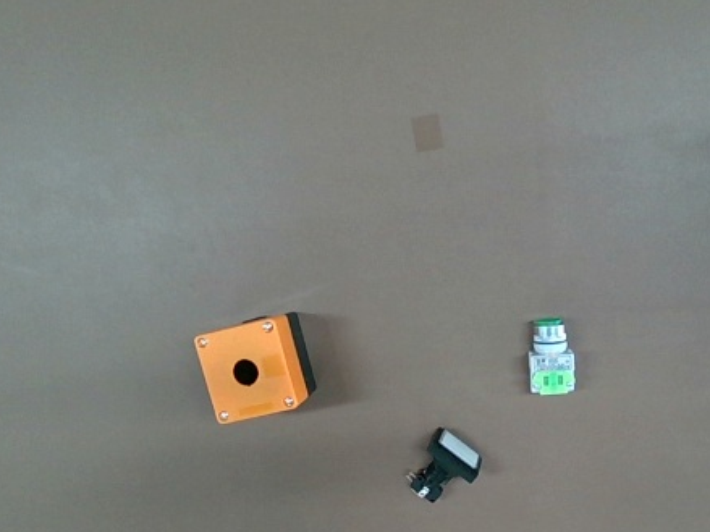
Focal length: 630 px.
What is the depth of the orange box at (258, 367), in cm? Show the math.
Actual size ≈ 8.5 cm
Edges: (206, 382), (307, 355)
Size in the image = √((307 - 206)² + (382 - 355)²) = 105 px
Distance = focal length · actual size / size in the image = 630 · 8.5 / 105 = 51.0 cm
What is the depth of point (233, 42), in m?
0.535
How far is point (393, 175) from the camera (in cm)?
54.4
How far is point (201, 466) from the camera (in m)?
0.599
